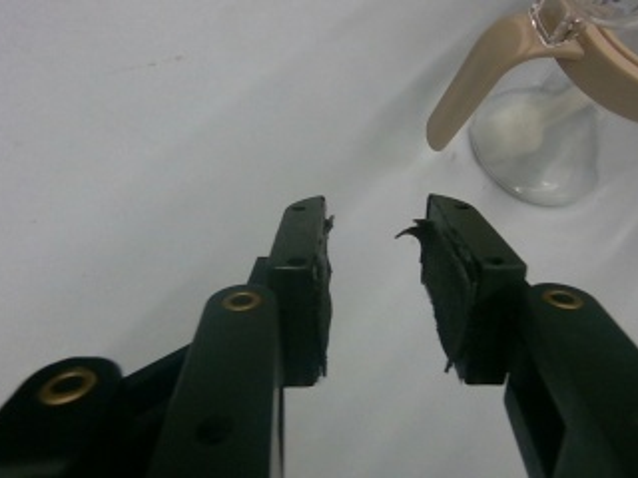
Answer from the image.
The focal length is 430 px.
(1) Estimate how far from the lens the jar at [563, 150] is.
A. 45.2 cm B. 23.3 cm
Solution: B.
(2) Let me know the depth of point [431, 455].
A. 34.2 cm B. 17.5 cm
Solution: B.
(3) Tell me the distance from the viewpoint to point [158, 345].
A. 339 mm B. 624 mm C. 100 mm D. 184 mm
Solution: D.
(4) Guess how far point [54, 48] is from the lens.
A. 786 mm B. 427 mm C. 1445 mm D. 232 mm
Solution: D.
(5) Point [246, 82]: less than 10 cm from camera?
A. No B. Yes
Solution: A.
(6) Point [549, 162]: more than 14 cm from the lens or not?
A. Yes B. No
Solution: A.
